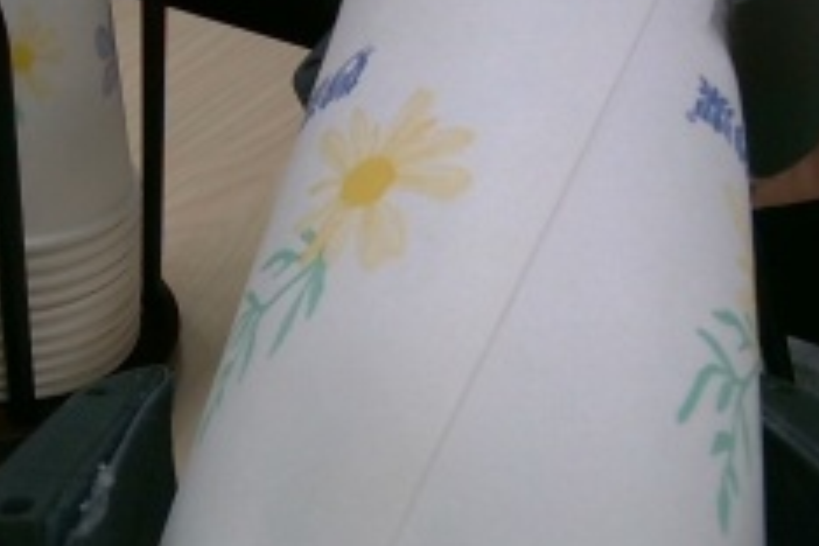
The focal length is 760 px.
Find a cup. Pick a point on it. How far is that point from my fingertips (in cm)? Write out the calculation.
Where the fingertips would meet: at (422, 415), depth ≈ 11.4 cm
Cup: at (491, 379), depth ≈ 5.5 cm
Forward = object depth - fingertip depth = 5.5 - 11.4 = -5.9 cm
Right of the fingertips ≈ 0.0 cm
Down from the fingertips ≈ -0.6 cm
Straight-line distance = sqrt(forward^2 + right^2 + down^2) = sqrt((-5.9)^2 + 0.0^2 + (-0.6)^2) = 5.9 cm
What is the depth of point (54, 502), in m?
0.065
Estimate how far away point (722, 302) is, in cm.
6.3
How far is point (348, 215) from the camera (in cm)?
6.5
